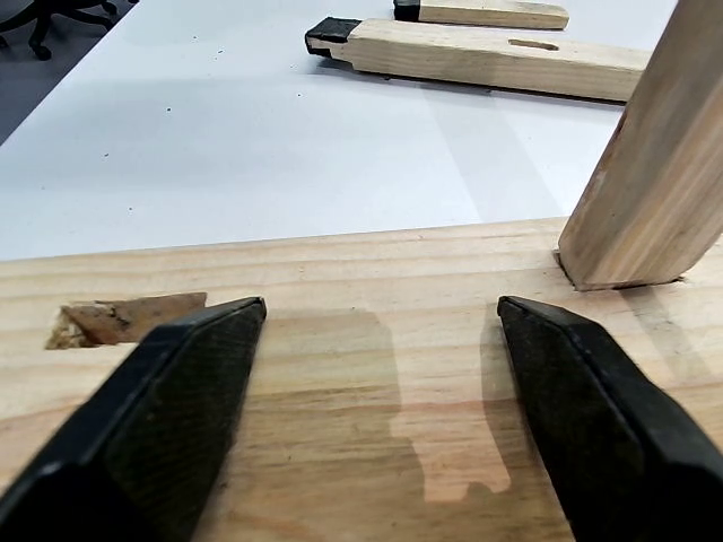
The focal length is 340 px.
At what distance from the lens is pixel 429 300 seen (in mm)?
109

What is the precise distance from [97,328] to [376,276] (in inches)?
3.59

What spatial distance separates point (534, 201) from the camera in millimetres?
158

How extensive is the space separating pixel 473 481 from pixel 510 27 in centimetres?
31.6

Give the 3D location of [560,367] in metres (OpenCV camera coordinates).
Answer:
(0.038, 0.016, 0.069)

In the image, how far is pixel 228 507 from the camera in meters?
0.08

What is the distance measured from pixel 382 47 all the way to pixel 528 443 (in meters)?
0.23

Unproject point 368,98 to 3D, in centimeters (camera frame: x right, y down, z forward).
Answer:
(0.0, -11.6, 21.0)

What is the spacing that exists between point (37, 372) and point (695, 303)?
0.634 feet

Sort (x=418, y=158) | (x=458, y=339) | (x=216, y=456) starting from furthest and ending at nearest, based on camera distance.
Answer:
(x=418, y=158) → (x=458, y=339) → (x=216, y=456)

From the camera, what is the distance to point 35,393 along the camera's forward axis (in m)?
0.09

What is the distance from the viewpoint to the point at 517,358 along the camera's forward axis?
90 mm

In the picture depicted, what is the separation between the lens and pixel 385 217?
15.3cm

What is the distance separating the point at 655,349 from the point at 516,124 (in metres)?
0.14

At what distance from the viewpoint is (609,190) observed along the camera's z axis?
9.2cm

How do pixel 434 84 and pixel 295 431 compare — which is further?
pixel 434 84

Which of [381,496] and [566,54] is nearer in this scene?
[381,496]

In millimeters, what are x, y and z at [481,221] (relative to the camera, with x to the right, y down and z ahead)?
(50, -29, 151)

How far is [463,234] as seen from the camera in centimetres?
12.3

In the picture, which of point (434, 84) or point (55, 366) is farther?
point (434, 84)

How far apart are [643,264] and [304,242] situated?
106mm

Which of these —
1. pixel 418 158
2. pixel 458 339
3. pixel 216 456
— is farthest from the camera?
pixel 418 158

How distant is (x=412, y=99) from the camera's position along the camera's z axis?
0.21 meters
